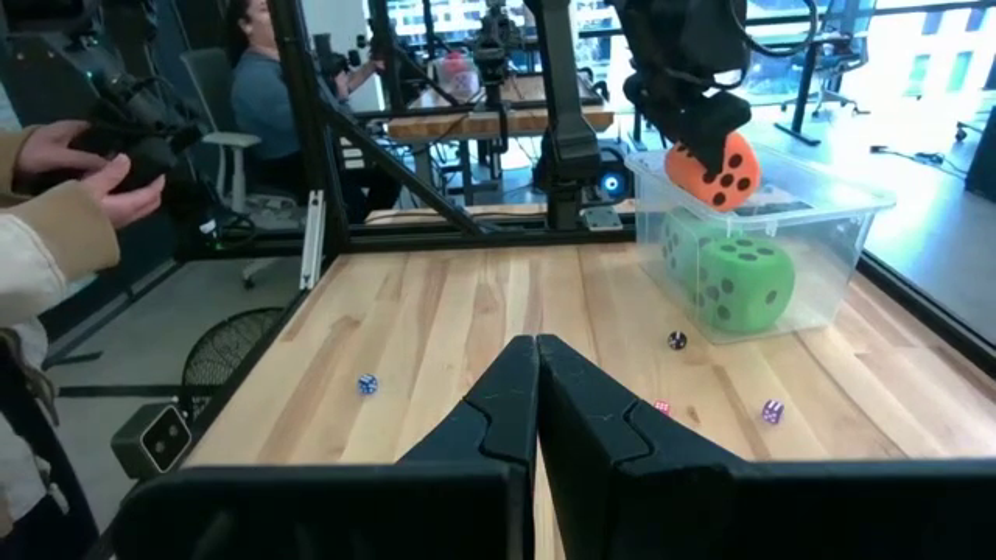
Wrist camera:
Would a rightward sideways sweep of the gripper, in the camera's view, be the direction that could clip the tiny purple die at <772, 411>?
=> yes
To drag a selection box from the center of the tiny purple die at <772, 411> to the center of the green die at <744, 265> in top-origin pixel coordinates, would the y displacement be positive or negative?
=> negative
